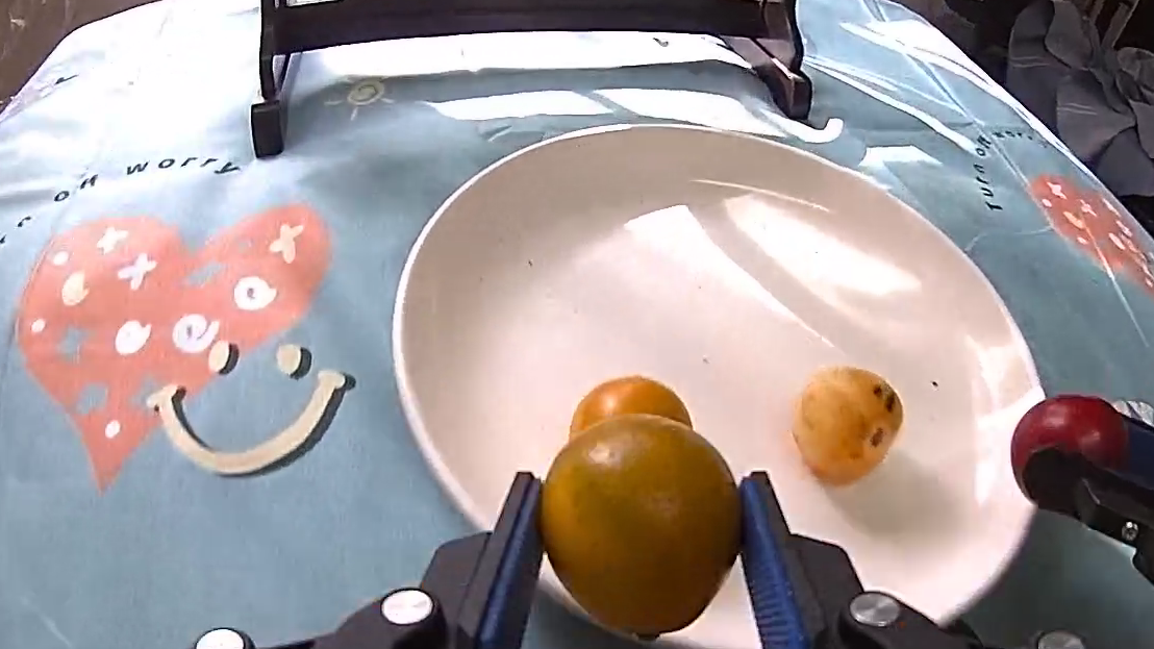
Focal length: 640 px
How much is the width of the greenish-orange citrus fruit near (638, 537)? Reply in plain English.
My estimate is 3.8 centimetres.

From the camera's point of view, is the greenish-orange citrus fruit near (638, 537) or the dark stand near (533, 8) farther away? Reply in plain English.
Looks like the dark stand.

